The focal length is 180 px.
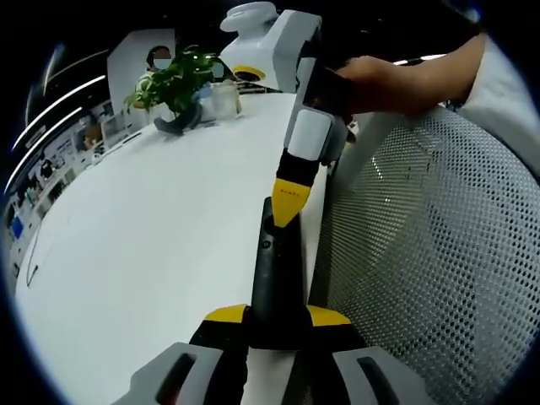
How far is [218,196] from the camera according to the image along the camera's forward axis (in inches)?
9.02

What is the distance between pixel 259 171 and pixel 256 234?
0.124 m

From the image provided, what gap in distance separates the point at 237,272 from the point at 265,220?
0.053m

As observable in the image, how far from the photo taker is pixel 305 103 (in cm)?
8.7

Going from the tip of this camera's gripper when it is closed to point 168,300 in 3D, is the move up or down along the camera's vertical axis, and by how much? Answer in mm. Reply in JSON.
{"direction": "down", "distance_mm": 26}

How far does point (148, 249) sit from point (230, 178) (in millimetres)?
155

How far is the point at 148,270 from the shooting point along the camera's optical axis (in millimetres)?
146

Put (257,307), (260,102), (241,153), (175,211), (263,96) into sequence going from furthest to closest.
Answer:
(263,96) → (260,102) → (241,153) → (175,211) → (257,307)

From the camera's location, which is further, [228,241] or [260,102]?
[260,102]

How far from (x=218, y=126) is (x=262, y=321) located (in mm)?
550

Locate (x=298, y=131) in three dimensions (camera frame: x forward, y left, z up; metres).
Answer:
(0.095, -0.011, 0.049)

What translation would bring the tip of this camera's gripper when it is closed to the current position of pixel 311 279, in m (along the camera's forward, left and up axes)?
(0.018, -0.030, -0.003)

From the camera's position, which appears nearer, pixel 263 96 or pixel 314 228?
pixel 314 228

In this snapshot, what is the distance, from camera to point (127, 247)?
6.48 inches

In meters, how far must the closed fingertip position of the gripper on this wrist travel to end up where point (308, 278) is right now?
0.033

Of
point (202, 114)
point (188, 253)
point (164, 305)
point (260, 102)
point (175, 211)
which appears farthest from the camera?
point (260, 102)

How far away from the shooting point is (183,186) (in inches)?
9.86

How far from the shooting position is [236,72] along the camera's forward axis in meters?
0.102

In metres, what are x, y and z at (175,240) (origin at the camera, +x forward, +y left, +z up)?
(0.177, 0.118, -0.027)

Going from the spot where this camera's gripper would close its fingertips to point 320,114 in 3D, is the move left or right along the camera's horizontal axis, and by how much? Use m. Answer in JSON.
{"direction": "right", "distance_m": 0.025}

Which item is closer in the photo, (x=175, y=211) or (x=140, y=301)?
(x=140, y=301)

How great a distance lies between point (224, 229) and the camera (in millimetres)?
187

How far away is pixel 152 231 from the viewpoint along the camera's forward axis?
18.5 centimetres

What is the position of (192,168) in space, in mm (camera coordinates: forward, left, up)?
(292, 158, 88)

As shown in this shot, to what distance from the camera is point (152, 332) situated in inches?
3.99

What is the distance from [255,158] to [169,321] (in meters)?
0.278

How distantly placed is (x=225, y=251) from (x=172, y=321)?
86 mm
